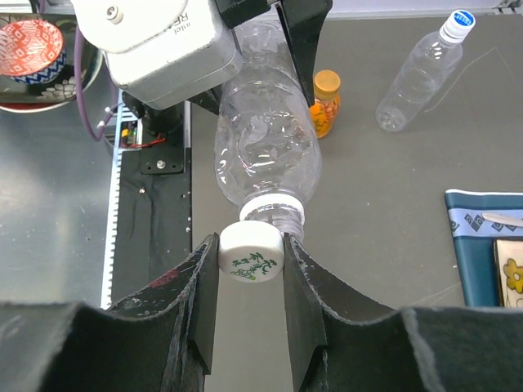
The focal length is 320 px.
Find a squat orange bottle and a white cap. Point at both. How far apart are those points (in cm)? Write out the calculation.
Squat orange bottle: pixel (328, 82), depth: about 45.8 cm
White cap: pixel (460, 22), depth: about 37.8 cm
Gap across the image: about 14.9 cm
Depth gap = 45.8 - 37.8 = 8.0 cm
Distance = sqrt(gap across the image^2 + depth gap^2) = sqrt(14.9^2 + 8.0^2) = 16.9 cm
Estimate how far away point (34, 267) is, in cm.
46.8
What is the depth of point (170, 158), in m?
0.53
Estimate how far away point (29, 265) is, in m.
0.47
